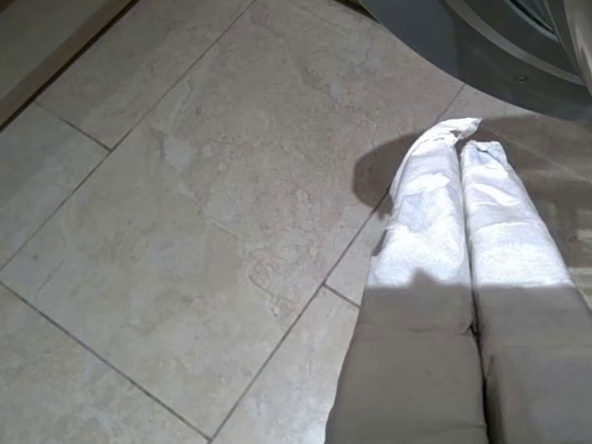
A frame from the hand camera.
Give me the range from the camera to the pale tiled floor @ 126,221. 82.7 cm
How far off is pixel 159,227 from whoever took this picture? 81.7 cm
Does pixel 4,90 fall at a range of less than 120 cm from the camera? yes
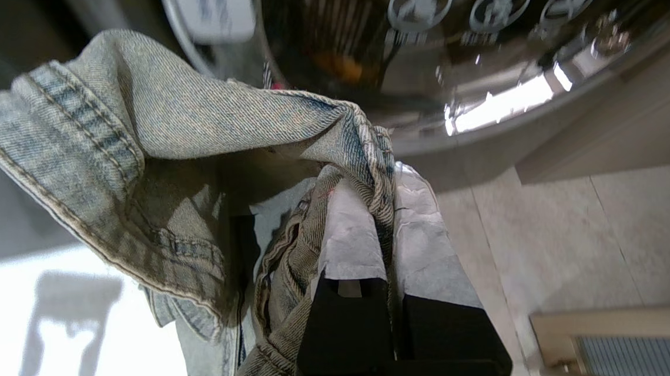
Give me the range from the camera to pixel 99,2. 28.1 cm
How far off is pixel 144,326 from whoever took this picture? 72.3 cm
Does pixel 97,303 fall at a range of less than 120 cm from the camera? yes
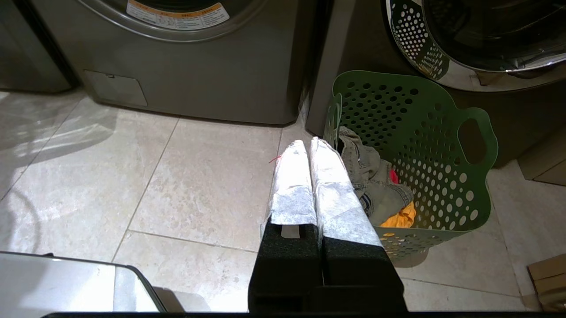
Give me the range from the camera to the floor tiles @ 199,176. 83.9 cm
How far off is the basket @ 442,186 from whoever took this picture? 62.8 cm
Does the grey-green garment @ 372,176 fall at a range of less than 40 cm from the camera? no
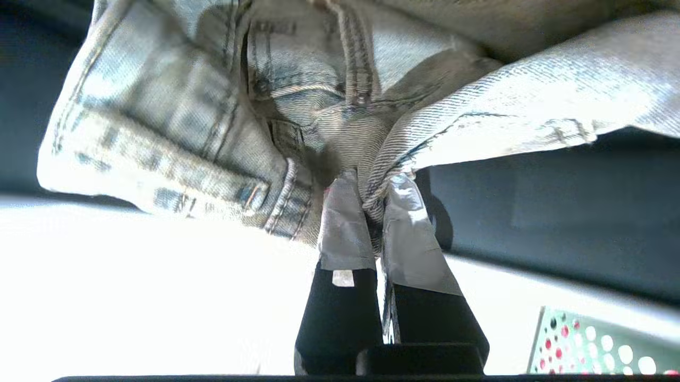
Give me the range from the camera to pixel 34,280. 55.0 cm
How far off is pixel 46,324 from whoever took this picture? 55.6 cm
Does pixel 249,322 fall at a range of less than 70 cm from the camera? yes
